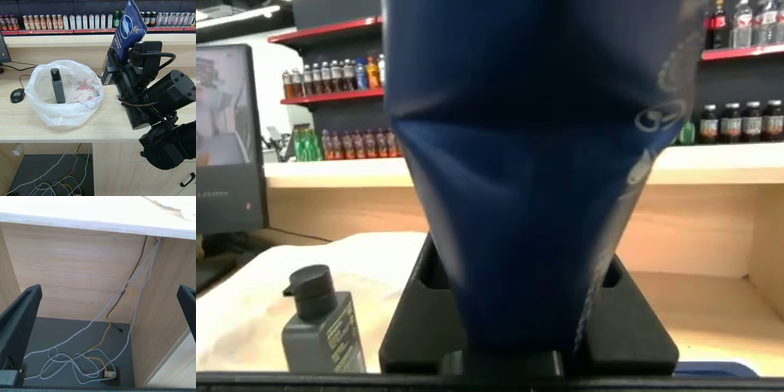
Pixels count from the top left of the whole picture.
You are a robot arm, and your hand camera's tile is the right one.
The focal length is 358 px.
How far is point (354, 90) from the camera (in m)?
2.001
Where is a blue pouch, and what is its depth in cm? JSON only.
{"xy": [538, 163], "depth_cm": 4.7}
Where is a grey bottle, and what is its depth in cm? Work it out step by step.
Pixel: (323, 332)
Endpoints: (283, 328), (355, 316)
Size in the image = sqrt((355 - 283)^2 + (328 - 316)^2) = 73 px
Real size: about 5.8 cm
Distance from the camera = focal length * real size / size in the image = 358 * 5.8 / 73 = 28.4 cm
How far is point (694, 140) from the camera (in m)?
1.634
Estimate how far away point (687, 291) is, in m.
0.441
